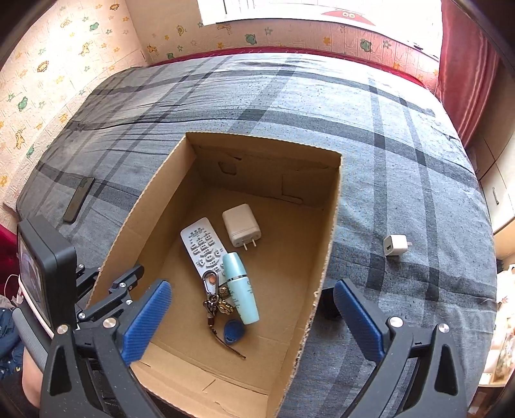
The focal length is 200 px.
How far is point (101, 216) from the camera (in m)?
0.350
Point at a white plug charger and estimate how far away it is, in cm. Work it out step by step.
Pixel: (242, 227)
Edge pixels: (234, 207), (248, 243)
Size in the image = √((248 - 234)² + (243 - 207)²) = 39 px
Real size ≈ 5.5 cm
Distance = focal length · real size / size in the image = 200 · 5.5 / 39 = 28.2 cm
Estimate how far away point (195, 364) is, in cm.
20.8
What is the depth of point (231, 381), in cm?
19.3
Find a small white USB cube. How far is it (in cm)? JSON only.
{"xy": [394, 244], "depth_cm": 22.9}
